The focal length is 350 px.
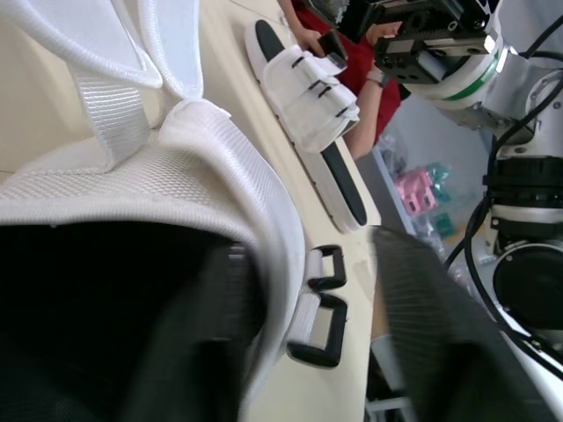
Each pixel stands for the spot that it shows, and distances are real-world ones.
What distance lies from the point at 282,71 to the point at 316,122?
62 millimetres

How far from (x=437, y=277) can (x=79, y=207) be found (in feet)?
0.267

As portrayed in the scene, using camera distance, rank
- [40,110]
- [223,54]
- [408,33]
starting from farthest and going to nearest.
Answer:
[223,54], [408,33], [40,110]

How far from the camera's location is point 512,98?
0.859 ft

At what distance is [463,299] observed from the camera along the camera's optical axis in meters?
0.068

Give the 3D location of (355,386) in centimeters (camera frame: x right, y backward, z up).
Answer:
(6.4, -30.1, -15.2)

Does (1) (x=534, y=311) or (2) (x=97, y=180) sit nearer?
(2) (x=97, y=180)

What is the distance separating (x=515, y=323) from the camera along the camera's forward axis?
26.6 centimetres

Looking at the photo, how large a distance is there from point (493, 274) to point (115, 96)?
11.50 inches

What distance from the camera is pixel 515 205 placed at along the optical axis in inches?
10.46

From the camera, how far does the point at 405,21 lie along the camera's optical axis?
0.227 m

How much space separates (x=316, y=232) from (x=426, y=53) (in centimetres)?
19.1

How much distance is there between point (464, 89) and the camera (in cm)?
24.6

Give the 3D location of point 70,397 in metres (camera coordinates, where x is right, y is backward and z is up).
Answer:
(-0.054, -0.087, -0.047)

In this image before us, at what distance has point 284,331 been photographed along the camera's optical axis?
3.62 inches

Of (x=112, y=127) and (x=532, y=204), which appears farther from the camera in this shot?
(x=532, y=204)

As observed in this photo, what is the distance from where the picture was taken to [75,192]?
8.5 cm

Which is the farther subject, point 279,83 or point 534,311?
point 279,83

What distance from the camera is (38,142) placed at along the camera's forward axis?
0.134 meters

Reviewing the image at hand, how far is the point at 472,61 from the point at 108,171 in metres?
0.240

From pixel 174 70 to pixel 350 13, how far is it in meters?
0.175

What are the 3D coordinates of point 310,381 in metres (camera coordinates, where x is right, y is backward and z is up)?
(0.019, -0.239, -0.116)

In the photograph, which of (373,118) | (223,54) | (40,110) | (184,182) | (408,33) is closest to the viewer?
(184,182)
